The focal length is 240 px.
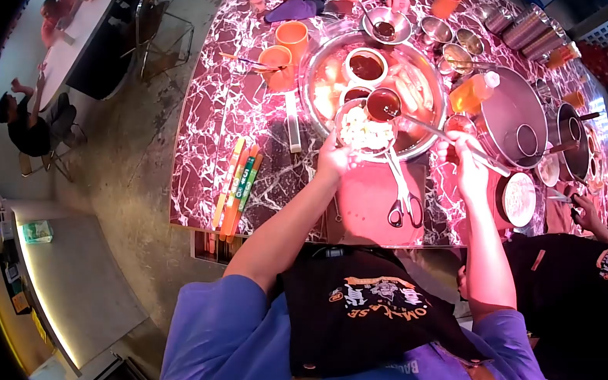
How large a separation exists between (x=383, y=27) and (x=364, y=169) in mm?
416

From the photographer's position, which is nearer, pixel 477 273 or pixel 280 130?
pixel 477 273

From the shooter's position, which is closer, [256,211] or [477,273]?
[477,273]

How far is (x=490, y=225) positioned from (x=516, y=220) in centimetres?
44.7

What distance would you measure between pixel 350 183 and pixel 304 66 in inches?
14.39

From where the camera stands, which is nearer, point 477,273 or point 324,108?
point 477,273

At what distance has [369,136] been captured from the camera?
21.27 inches

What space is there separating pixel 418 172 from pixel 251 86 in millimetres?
542

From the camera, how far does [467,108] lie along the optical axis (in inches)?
22.57

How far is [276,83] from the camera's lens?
58.3 cm

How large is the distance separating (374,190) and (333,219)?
0.133m

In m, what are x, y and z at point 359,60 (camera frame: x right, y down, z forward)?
(0.162, -0.408, 0.654)

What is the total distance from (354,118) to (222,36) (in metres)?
0.558

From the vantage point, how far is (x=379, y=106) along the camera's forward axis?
0.494m

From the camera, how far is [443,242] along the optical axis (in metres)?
0.607

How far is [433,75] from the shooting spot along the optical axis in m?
0.613

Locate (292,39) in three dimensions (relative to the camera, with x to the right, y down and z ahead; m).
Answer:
(-0.043, -0.393, 0.533)

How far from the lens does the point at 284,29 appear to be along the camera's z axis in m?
0.523

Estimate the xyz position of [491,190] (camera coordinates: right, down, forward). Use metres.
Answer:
(0.603, 0.004, 0.598)

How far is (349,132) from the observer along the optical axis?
1.808ft

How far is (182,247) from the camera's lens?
1.492 m
